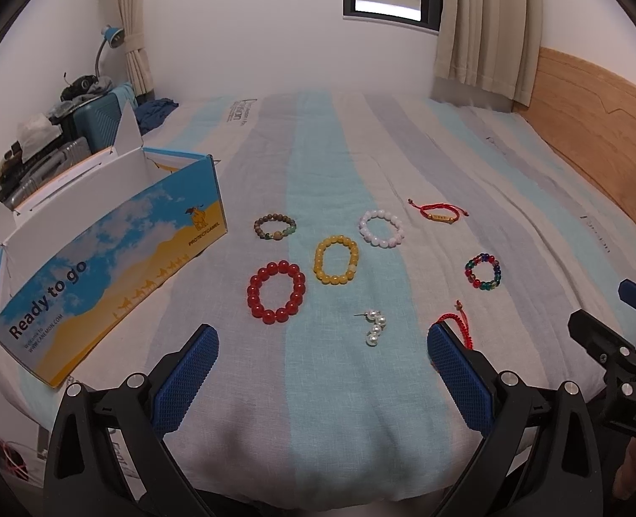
Question: How far off is the point at (318, 78) from the point at (113, 359)? In m, please. Roughly is fine.
Answer: 1.28 meters

Question: distance camera the point at (226, 311)
In m, please. Roughly is fine.
Answer: 0.26 meters

Question: Distance to the point at (333, 173) exceeds distance to the point at (200, 231) by how much? In m, please. Roughly is fine.
Answer: 0.19 meters

Question: What's the spatial distance between the point at (226, 311) and the point at (386, 92)? In m, please. Roughly is fine.
Answer: 1.26 meters

Question: Could you work out the distance between the point at (200, 231) and the point at (393, 128)? In m, please. Roughly is fine.
Answer: 0.72 meters

Question: depth check: the point at (393, 128) vs the point at (113, 359), which is farther
Answer: the point at (393, 128)

